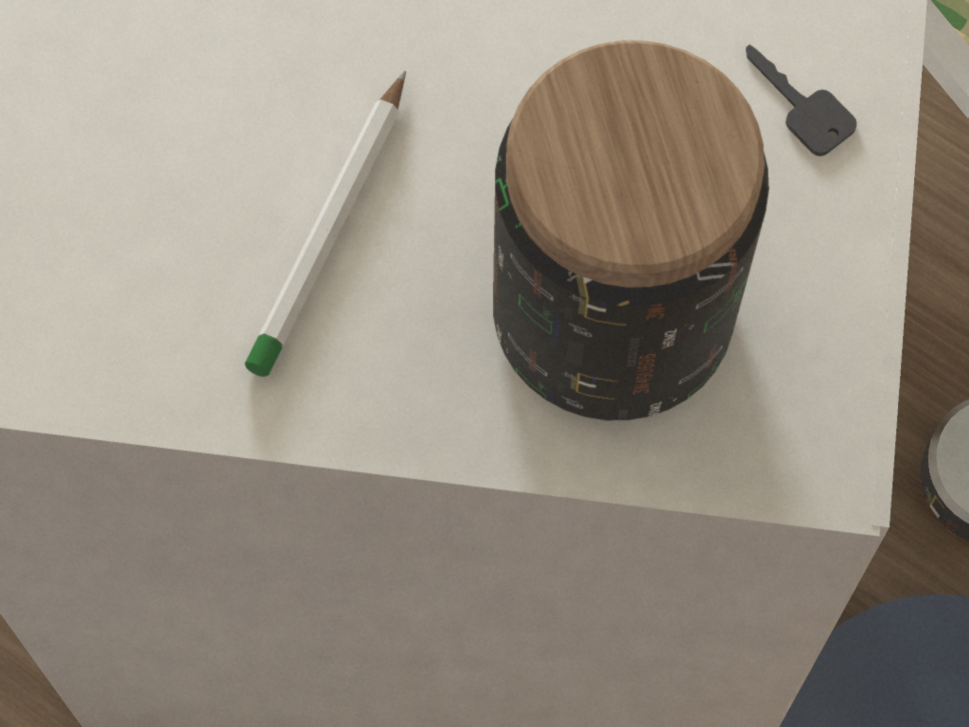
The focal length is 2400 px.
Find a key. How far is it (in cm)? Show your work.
Position in the image: (808, 110)
Edges: (745, 47), (841, 142)
Apparent size = sqrt((841 - 745)^2 + (142 - 47)^2) = 135 px
Real size: about 5.3 cm
Distance = focal length * real size / apparent size = 2400 * 5.3 / 135 = 94.2 cm
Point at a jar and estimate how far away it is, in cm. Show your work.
Position in the image: (625, 227)
Edges: (494, 228), (760, 232)
Apparent size = sqrt((760 - 494)^2 + (232 - 228)^2) = 266 px
Real size: about 8.5 cm
Distance = focal length * real size / apparent size = 2400 * 8.5 / 266 = 76.7 cm
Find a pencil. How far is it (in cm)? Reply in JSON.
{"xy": [325, 232], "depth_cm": 87.6}
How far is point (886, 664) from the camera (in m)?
1.371
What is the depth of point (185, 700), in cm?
125.5
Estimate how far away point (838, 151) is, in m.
0.899
